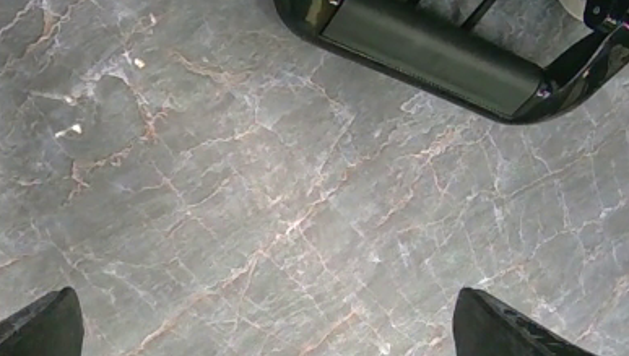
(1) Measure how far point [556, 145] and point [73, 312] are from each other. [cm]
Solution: around 24.1 cm
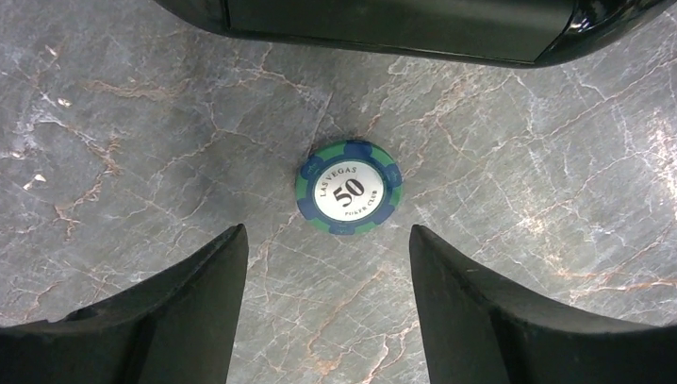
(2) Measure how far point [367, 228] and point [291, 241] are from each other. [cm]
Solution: around 3.1 cm
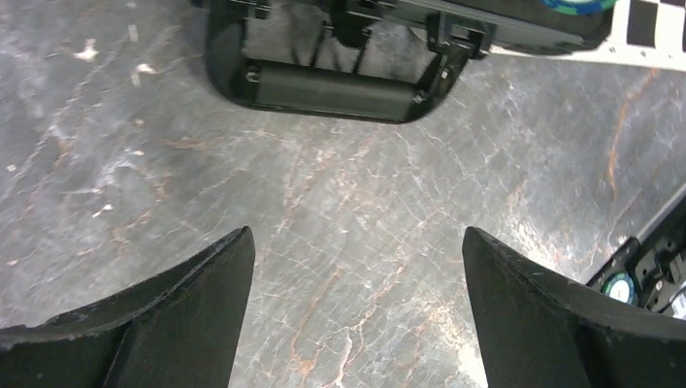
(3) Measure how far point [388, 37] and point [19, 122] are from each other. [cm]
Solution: around 19.7 cm
